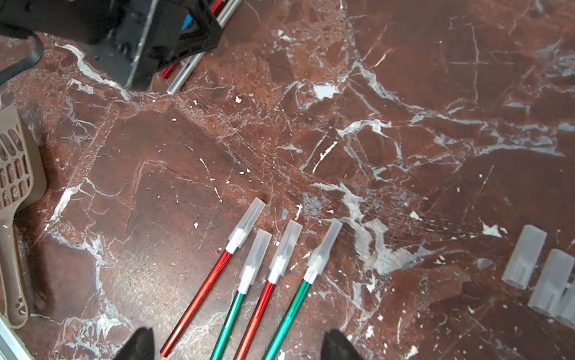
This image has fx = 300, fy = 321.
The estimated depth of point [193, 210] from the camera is two hundred fifty-eight millimetres.
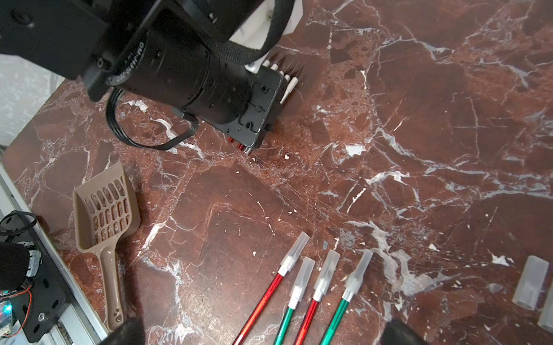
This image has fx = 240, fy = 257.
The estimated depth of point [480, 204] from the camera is two hundred forty-one millimetres.
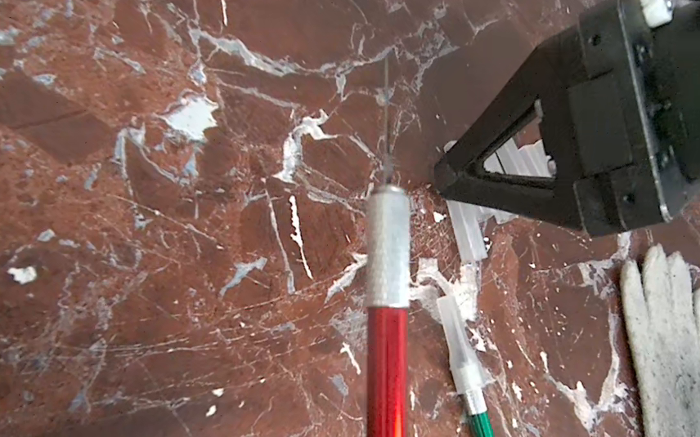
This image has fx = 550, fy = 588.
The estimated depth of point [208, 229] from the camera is one hundred ninety-eight millimetres.
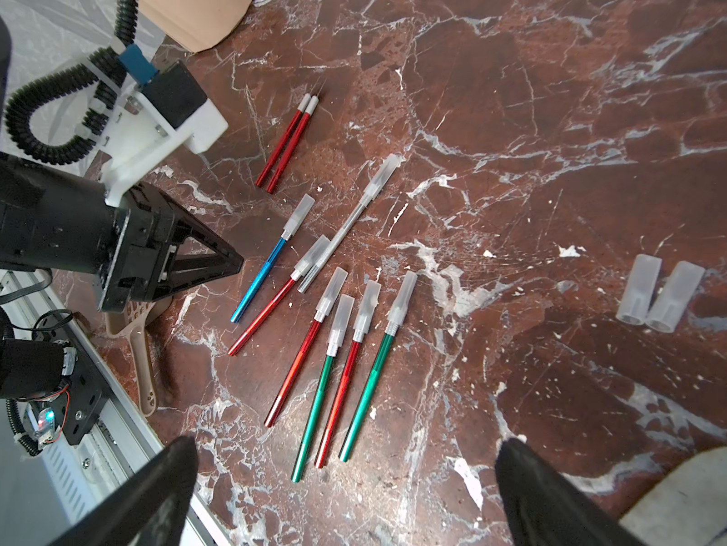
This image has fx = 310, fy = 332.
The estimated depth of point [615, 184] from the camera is two hundred twenty-three millimetres.
